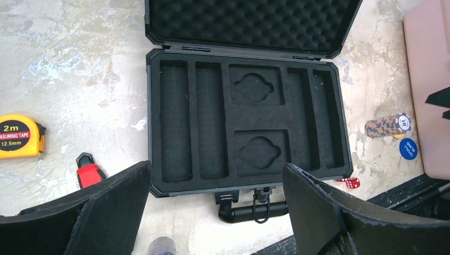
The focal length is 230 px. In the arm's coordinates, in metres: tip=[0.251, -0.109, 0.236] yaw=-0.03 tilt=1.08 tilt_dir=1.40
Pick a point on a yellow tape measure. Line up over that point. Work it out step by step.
Yellow tape measure: at (18, 135)
Going straight down, the gripper lands at: (187, 174)
Gap right in the picture ≈ -0.214 m
Gap up in the picture ≈ 0.045 m
Picture right, in the arm's axes = (cos(yaw), sin(yaw)) = (cos(-0.03), sin(-0.03)) = (1.000, -0.030)
Picture up, in the arm's axes = (-sin(yaw), cos(yaw)) = (0.030, 1.000)
Move = gap right · picture right + gap up · picture up = -0.214 · (1.000, -0.030) + 0.045 · (0.030, 1.000) = (-0.213, 0.051) m
Goal = tip + move = (0.251, -0.109) + (-0.213, 0.051) = (0.038, -0.058) m
Distance to move = √((-0.213)² + 0.051²) = 0.219 m
Lined up before the move (within 0.02 m)? 0.219 ≥ 0.02, so no
